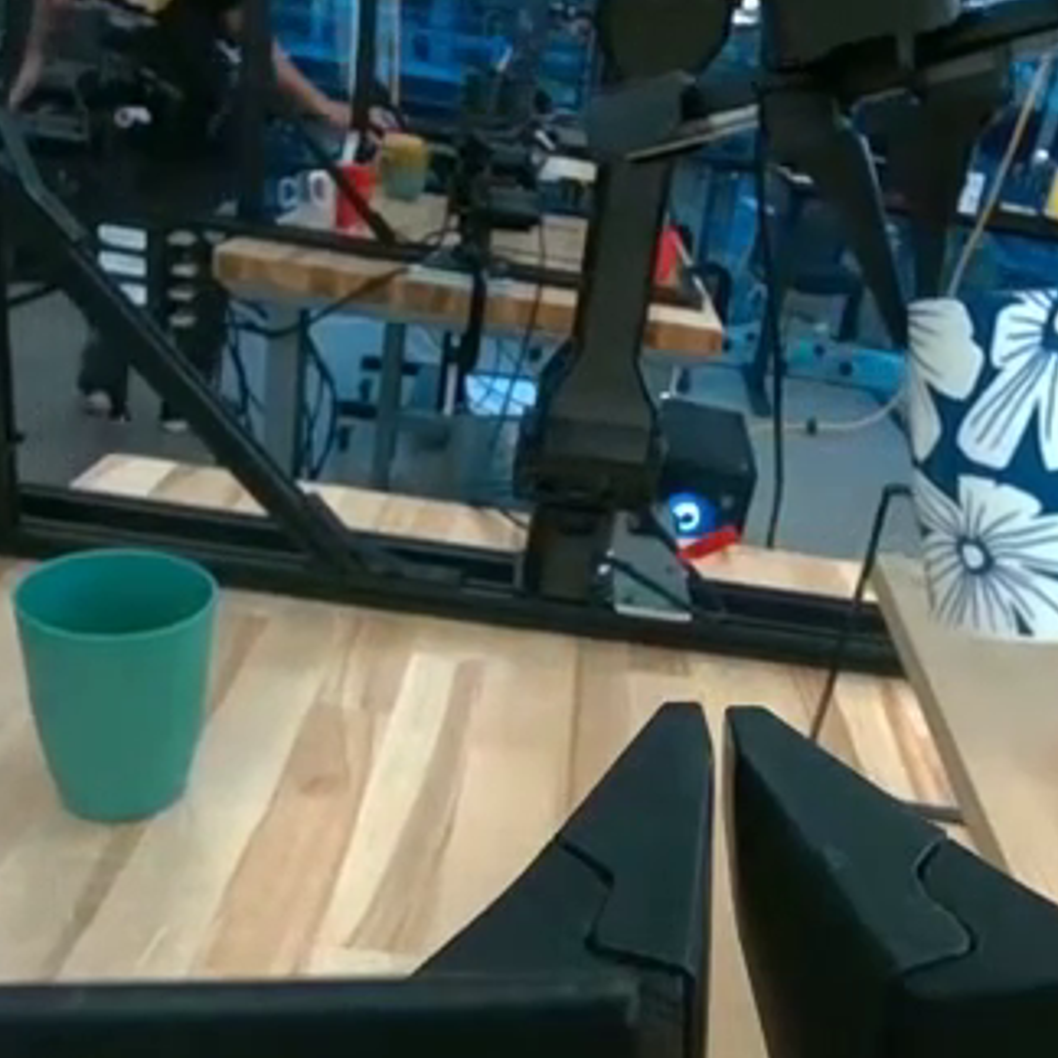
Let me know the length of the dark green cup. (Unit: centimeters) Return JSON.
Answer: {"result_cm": 11.8}
